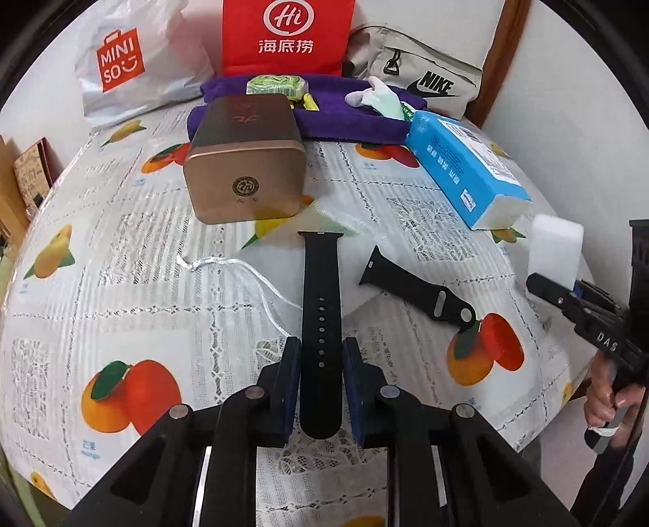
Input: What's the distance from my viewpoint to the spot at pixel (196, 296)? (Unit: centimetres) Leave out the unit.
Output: 14.3
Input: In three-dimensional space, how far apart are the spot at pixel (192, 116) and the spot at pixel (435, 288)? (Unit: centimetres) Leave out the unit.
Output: 28.3
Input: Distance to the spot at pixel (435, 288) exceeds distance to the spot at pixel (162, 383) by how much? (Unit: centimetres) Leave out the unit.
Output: 5.8
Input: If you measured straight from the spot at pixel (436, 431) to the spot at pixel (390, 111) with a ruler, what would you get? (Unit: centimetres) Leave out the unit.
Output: 35.2
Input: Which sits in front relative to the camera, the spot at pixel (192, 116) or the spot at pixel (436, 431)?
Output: spot at pixel (436, 431)
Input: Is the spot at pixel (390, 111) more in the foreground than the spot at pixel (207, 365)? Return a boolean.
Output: False
